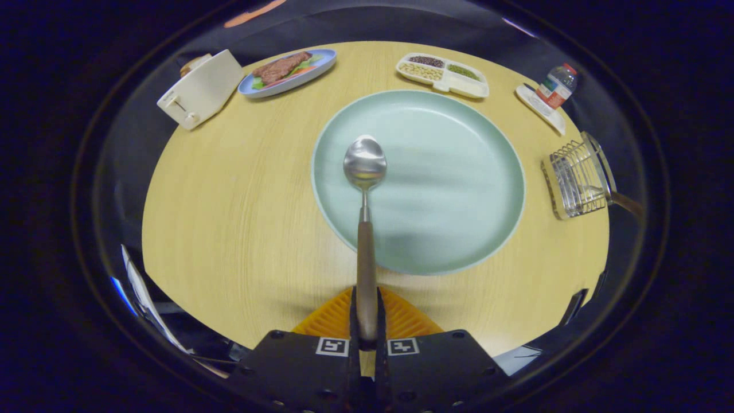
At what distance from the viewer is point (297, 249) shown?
155mm

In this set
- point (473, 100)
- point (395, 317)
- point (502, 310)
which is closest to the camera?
point (395, 317)

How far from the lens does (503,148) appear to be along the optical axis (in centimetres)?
15.8

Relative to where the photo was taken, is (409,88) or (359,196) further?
(409,88)

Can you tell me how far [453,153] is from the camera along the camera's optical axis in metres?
0.173

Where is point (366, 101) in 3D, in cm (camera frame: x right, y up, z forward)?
(-0.6, 13.9, 16.9)

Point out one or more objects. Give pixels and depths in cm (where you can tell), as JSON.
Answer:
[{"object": "small bottle", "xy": [557, 85]}, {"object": "pale green plate", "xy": [457, 172], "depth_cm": 16.8}, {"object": "spoon", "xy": [366, 190], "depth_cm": 15.9}, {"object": "cream toaster", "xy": [202, 89]}, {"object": "round wooden table", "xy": [229, 229], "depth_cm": 15.7}, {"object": "wire cutlery holder", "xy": [577, 177]}]

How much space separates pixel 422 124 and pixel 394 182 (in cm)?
9.3

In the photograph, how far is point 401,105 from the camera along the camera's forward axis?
7.20 inches

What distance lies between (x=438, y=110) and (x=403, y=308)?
23.5 centimetres

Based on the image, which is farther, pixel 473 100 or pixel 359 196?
pixel 473 100

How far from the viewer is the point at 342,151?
6.70 inches

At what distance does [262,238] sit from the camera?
0.156 metres

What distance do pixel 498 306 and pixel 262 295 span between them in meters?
0.244

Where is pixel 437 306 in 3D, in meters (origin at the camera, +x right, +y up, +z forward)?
(0.060, -0.100, 0.140)

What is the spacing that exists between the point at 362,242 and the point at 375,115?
0.159m

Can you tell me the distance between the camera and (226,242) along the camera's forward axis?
153 millimetres

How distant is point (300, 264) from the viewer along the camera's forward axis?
15.1cm
